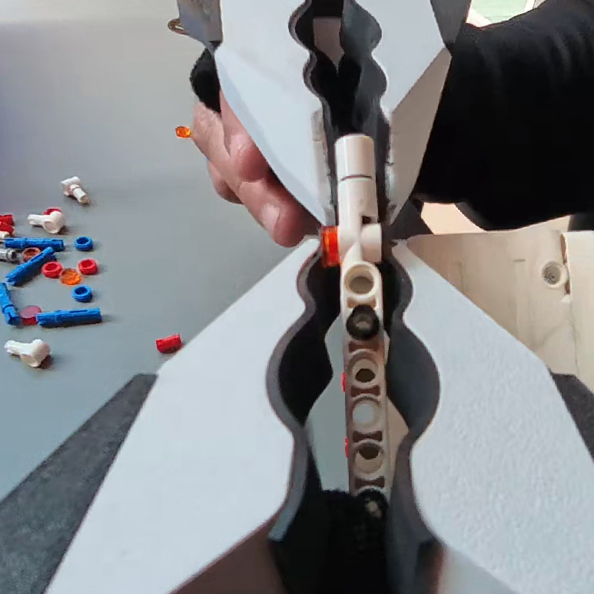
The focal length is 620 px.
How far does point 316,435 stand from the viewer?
0.763ft

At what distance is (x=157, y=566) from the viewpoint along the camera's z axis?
6.9cm

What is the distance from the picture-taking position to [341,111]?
228 mm

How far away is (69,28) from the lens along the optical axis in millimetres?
476

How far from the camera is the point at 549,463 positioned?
7.7 cm

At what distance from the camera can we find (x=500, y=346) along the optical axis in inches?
3.91
